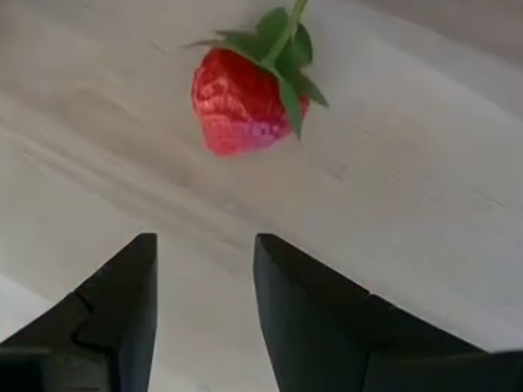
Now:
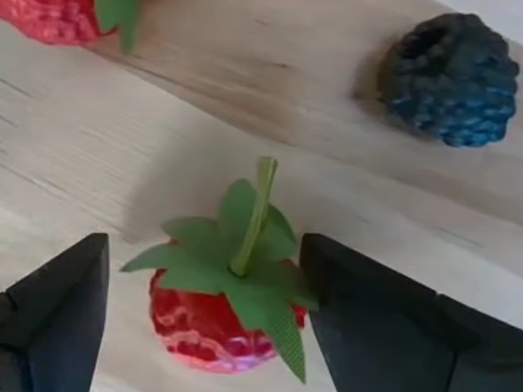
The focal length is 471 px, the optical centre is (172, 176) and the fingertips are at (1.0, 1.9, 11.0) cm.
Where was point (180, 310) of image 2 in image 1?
[220, 81]
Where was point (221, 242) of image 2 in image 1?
[256, 45]
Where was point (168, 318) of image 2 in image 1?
[209, 89]
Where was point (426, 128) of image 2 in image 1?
out of view
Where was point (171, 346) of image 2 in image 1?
[208, 109]
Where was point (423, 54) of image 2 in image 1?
out of view
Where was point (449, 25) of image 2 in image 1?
out of view
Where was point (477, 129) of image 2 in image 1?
out of view
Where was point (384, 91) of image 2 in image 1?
out of view
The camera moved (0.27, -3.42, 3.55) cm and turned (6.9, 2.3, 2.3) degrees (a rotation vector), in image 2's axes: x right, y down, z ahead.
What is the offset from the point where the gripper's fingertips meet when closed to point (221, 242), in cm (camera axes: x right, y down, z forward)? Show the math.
Match in image 1: (256, 45)
Lens distortion: small
Corrected for the turn = (256, 45) rotated by (-6.9, -2.3, -2.3) degrees = (231, 102)
Parallax in y = 102 − 242 = -140 px
Pixels from centre = 102 − 176 = -74 px
Depth = (focal length × move down − pixels from centre × move ahead) / parallax = (471 × (-3.42) − (-74) × 3.55) / (-140) = (-1610.82 − (-262.7)) / (-140) = -1348.12 / (-140) = 9.6 cm
Right of the camera = (x − centre x) × depth / focal length = (221 − 172) × 9.6 / 471 = 1.0 cm
Down from the camera = (y − centre y) × depth / focal length = (242 − 176) × 9.6 / 471 = 1.3 cm
Offset = (right, down, depth) − fingertips = (1.0, 1.3, 9.6) − (1.0, 1.9, 11.0) = (0.0, -0.6, -1.4) cm
Between the fingers? yes
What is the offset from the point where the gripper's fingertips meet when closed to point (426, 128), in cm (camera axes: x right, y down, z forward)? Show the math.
Match in image 1: out of view, so can't triangulate
Depth ≈ 9.3 cm
Right of the camera = (x − centre x) × depth / focal length = (426 − 172) × 9.3 / 471 = 5.0 cm
Down from the camera = (y − centre y) × depth / focal length = (128 − 176) × 9.3 / 471 = -0.9 cm
Offset = (right, down, depth) − fingertips = (5.0, -0.9, 9.3) − (1.0, 1.9, 11.0) = (4.0, -2.8, -1.7) cm
Between the fingers? no
